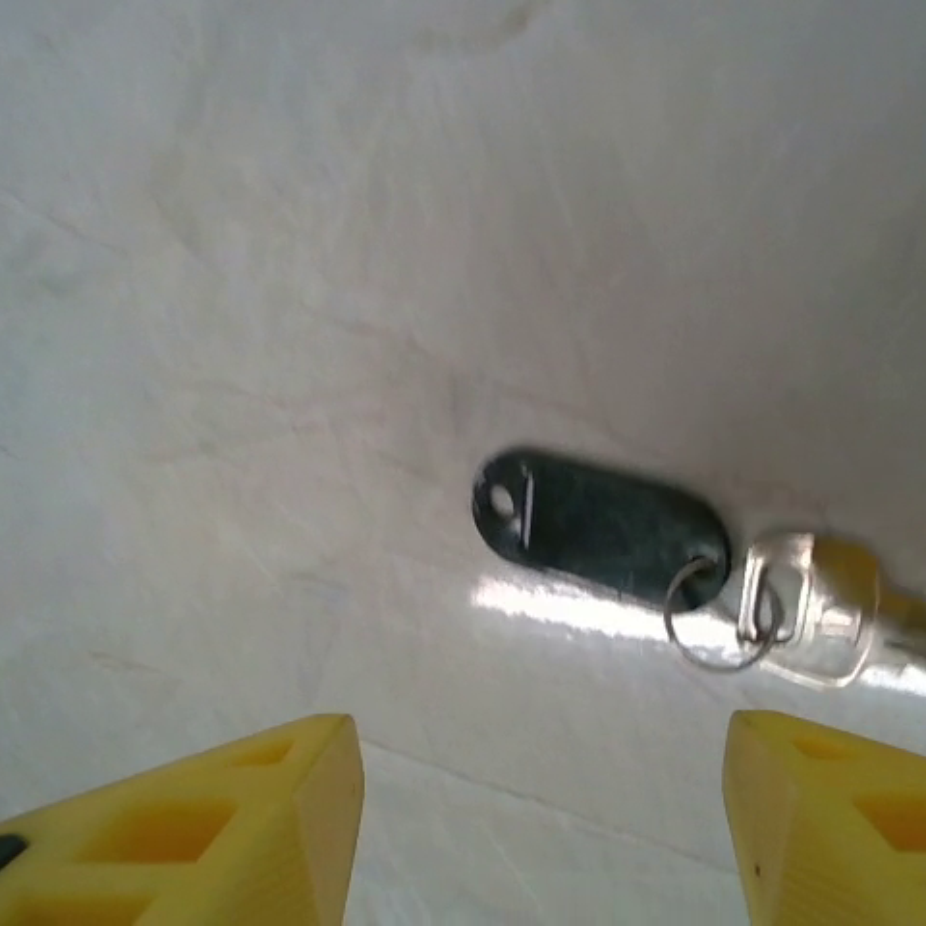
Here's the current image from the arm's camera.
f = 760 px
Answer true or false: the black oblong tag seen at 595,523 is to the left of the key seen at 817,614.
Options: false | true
true

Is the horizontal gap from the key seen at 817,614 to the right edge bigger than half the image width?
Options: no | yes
no

